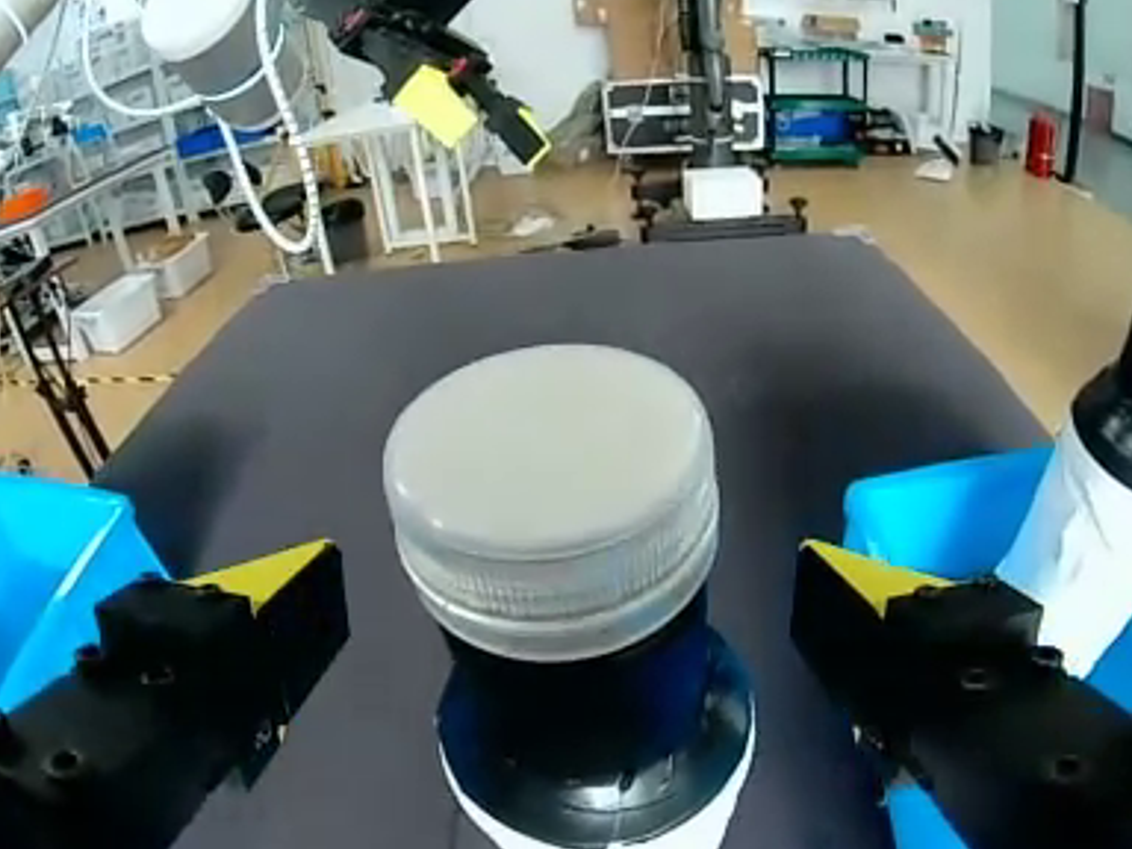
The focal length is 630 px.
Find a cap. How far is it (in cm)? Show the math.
Position in the image: (549, 479)
Edge pixels: (395, 530), (715, 477)
Size in pixels = √((715 − 395)² + (530 − 477)²) = 324 px
Actual size ≈ 3.6 cm
Depth = focal length × actual size / size in pixels = 630 × 3.6 / 324 = 7.0 cm
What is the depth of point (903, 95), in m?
3.976
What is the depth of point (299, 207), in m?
2.343
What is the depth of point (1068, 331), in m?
1.816
